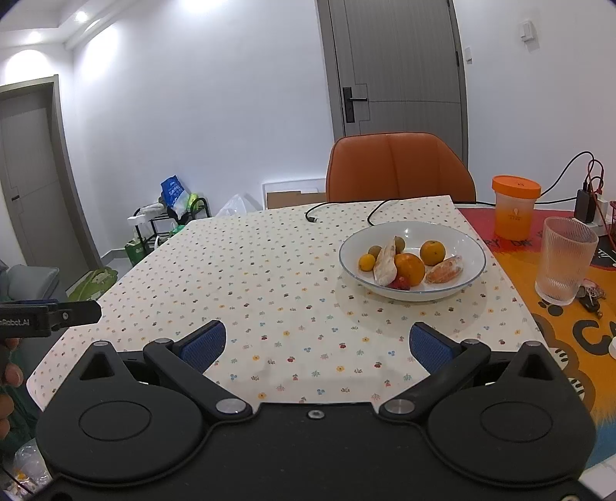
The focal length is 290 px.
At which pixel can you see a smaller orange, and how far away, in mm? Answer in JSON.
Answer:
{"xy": [432, 253], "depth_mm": 387}

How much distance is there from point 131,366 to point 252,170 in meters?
1.985

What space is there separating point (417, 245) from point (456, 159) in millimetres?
517

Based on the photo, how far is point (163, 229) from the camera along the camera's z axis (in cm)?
218.0

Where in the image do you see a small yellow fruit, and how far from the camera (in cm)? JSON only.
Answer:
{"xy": [366, 262], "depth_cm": 40.2}

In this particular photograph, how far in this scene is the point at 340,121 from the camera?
5.506 ft

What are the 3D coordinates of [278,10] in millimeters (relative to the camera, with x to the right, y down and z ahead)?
(-247, -1593, 1358)

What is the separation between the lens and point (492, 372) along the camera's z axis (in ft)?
0.243

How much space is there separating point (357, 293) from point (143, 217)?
209.7 centimetres

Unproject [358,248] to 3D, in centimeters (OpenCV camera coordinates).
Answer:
(6.4, -1.1, 43.7)

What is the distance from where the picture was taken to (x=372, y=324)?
32.1 cm

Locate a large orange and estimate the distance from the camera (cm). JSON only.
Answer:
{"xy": [410, 269], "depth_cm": 34.8}

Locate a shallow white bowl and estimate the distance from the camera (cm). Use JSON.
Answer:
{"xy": [468, 247], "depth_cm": 38.6}

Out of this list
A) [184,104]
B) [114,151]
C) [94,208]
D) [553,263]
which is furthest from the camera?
[94,208]

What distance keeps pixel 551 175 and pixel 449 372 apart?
1163 mm

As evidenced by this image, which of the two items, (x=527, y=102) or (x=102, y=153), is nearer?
(x=527, y=102)

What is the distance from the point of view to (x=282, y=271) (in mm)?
452

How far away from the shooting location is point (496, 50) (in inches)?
36.11

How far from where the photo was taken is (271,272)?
456mm

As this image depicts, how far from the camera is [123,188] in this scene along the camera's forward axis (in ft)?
6.904

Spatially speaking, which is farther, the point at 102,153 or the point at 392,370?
the point at 102,153
